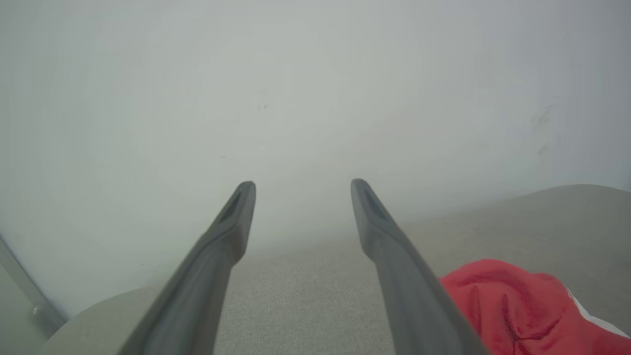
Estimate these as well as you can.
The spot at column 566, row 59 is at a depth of 0.589 m.
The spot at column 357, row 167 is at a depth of 0.586 m.
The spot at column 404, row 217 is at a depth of 0.651 m.
